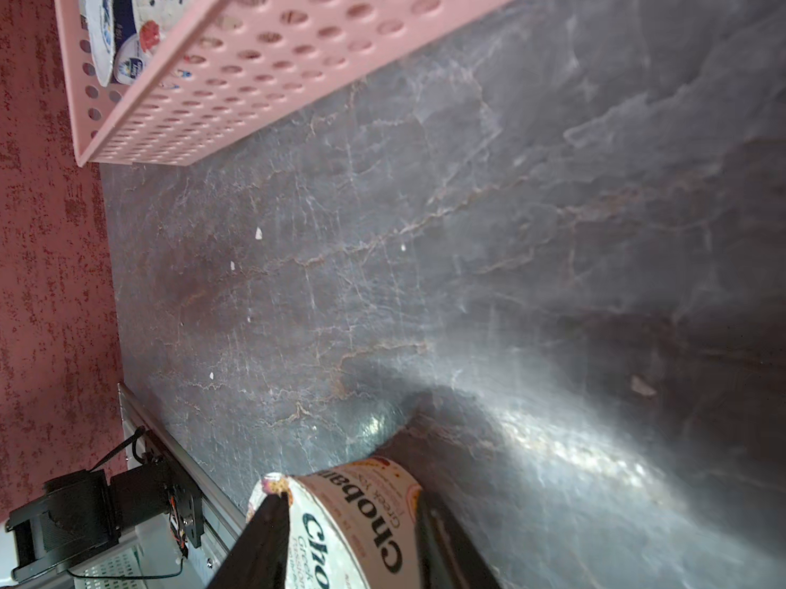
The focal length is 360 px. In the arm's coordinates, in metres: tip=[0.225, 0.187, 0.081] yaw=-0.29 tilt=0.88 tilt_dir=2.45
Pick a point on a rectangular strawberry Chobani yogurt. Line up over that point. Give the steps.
Rectangular strawberry Chobani yogurt: pixel (351, 568)
Where the gripper would land: (482, 428)
Gap right in the image ≈ -0.016 m
Gap up in the image ≈ -0.036 m
Image right, in the arm's axes = (cos(yaw), sin(yaw)) = (cos(-0.29), sin(-0.29)) = (0.958, -0.286)
Image up, in the arm's axes = (-sin(yaw), cos(yaw)) = (0.286, 0.958)
Move = gap right · image right + gap up · image up = -0.016 · (0.958, -0.286) + (-0.036) · (0.286, 0.958) = (-0.026, -0.030) m
Goal = tip + move = (0.225, 0.187) + (-0.026, -0.030) = (0.199, 0.157) m
Length of the move = √((-0.026)² + (-0.030)²) = 0.040 m
Lined up already (within 0.02 m)? 0.040 ≥ 0.02, so no
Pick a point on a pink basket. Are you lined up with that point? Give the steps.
Pink basket: pixel (248, 58)
Where the gripper would land: (482, 428)
Gap right in the image ≈ -0.077 m
Gap up in the image ≈ 0.135 m
Image right, in the arm's axes = (cos(yaw), sin(yaw)) = (cos(-0.29), sin(-0.29)) = (0.958, -0.286)
Image up, in the arm's axes = (-sin(yaw), cos(yaw)) = (0.286, 0.958)
Move = gap right · image right + gap up · image up = -0.077 · (0.958, -0.286) + 0.135 · (0.286, 0.958) = (-0.035, 0.151) m
Goal = tip + move = (0.225, 0.187) + (-0.035, 0.151) = (0.190, 0.338) m
Length of the move = √((-0.035)² + 0.151²) = 0.155 m
Lined up (within 0.02 m)? 0.155 ≥ 0.02, so no
